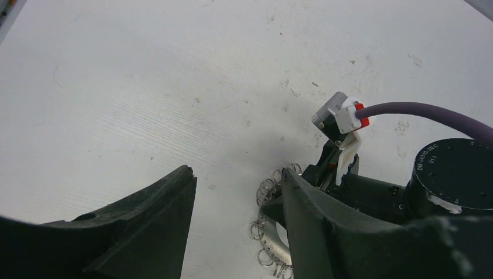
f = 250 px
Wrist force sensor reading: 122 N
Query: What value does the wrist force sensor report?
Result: The wrist force sensor reports 122 N.
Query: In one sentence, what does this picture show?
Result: Two dark gripper fingers reach over a pale, scuffed surface, with black machinery and a purple cable on the right.
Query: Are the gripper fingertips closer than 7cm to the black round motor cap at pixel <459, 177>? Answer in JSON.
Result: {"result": false}
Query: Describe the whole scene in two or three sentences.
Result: A pale surface with scattered marks fills most of the view, and two dark gripper fingers come in from the bottom edge. On the right is black equipment with a round black part, and a purple cable runs to a grey and red connector. Thin curly loops surround a pale curved object that is partly hidden near the fingers.
